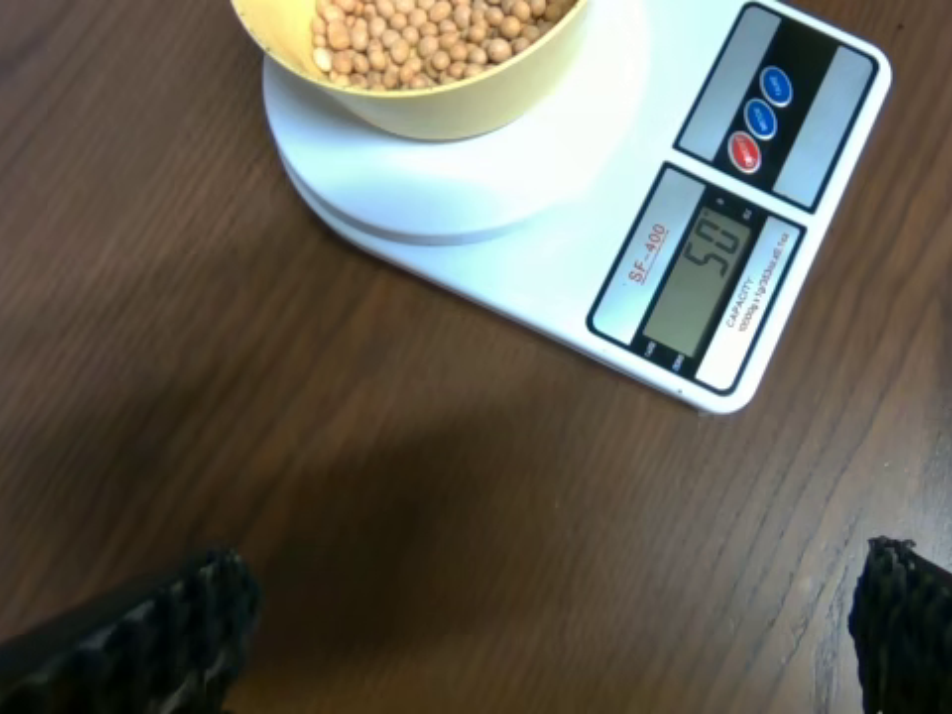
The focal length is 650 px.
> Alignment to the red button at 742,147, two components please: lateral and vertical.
6.6cm right and 3.9cm up should do it.
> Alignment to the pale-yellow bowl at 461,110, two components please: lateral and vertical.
2.9cm left and 5.4cm up should do it.
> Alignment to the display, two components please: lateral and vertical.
5.3cm right and 0.7cm up should do it.
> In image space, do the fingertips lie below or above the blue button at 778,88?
The fingertips appear below the blue button at 778,88 in the image.
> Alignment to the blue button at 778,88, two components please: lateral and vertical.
8.0cm right and 5.8cm up should do it.
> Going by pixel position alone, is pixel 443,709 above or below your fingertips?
In the 2D image, pixel 443,709 is below the fingertips.
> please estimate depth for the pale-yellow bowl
19.3cm or so.
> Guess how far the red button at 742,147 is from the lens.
23.0cm.
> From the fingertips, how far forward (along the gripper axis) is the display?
14.7cm along the approach axis.
